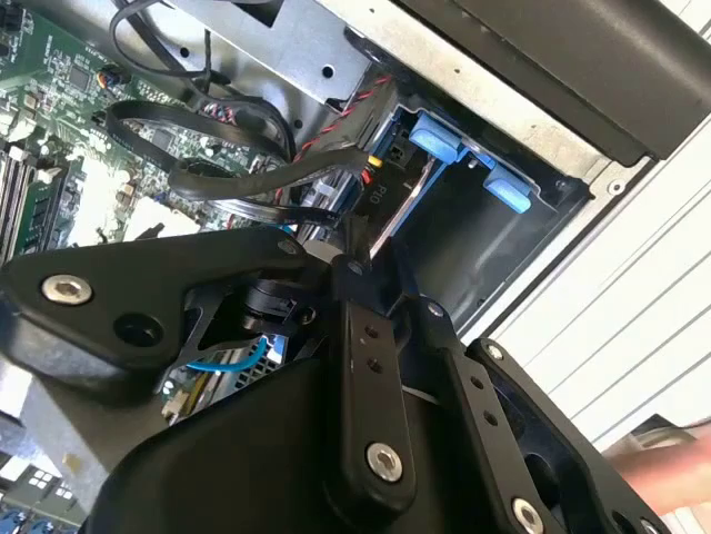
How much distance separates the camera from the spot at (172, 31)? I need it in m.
roughly 0.270 m
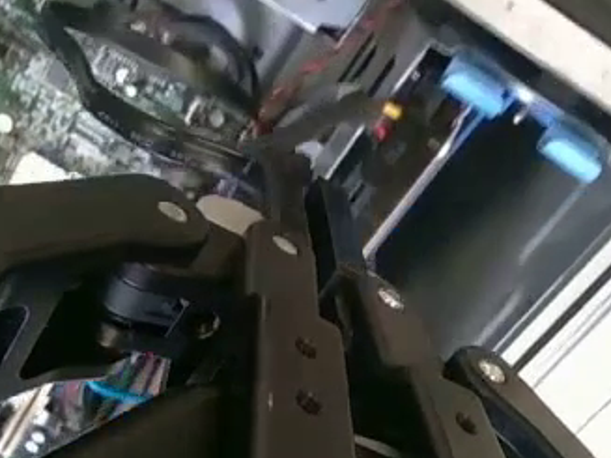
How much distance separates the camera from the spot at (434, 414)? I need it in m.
roughly 0.095 m
